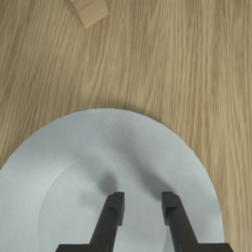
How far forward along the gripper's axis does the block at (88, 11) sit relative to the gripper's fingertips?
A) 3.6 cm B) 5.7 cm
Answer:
B
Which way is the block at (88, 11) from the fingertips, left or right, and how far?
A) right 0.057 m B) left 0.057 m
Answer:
B
